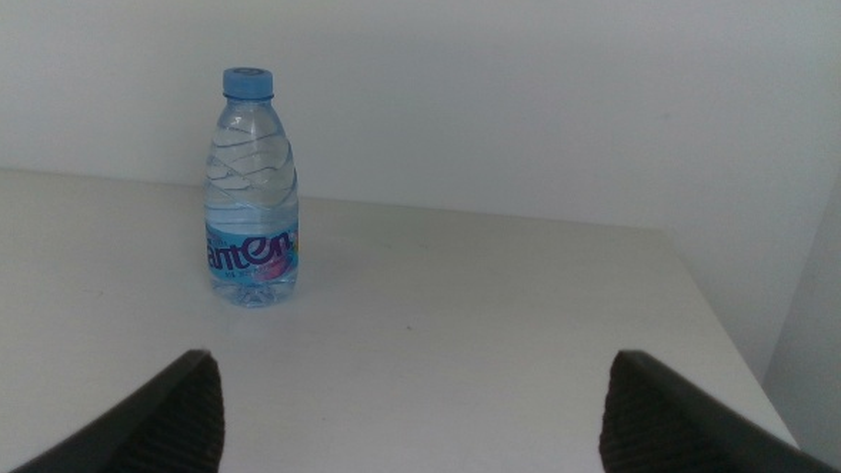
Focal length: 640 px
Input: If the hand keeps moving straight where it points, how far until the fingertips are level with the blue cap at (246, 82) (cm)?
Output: 33.2 centimetres
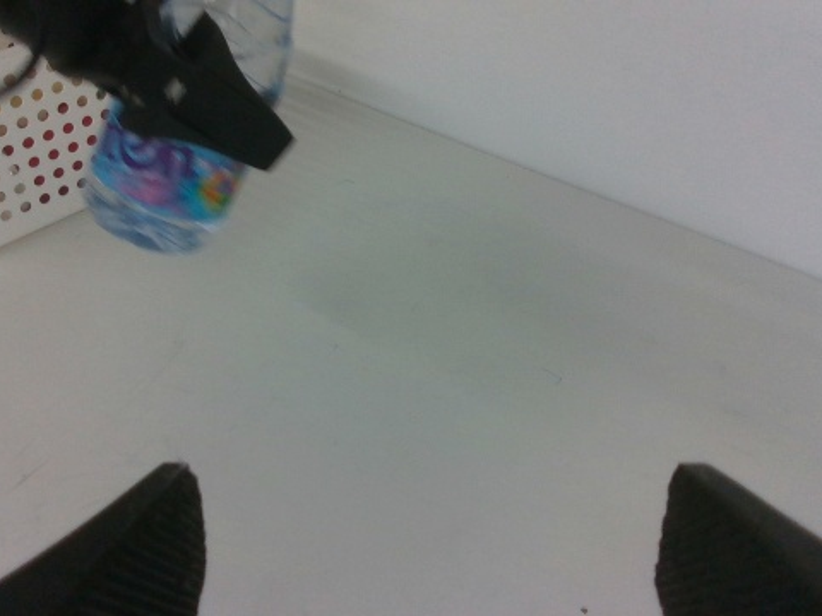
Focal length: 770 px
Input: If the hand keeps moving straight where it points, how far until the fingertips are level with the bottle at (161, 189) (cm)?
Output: 24.0 centimetres
